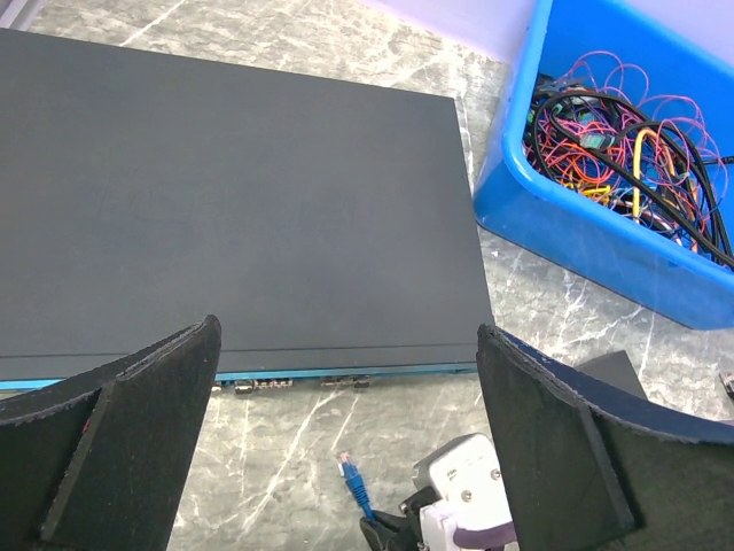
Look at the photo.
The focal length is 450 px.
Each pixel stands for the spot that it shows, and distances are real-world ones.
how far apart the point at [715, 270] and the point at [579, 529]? About 41.8 centimetres.
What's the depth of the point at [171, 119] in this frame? It's roughly 38.1 centimetres from the lens.
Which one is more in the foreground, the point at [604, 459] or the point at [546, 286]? The point at [604, 459] is closest.
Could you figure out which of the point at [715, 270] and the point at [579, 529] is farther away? The point at [715, 270] sits farther back.
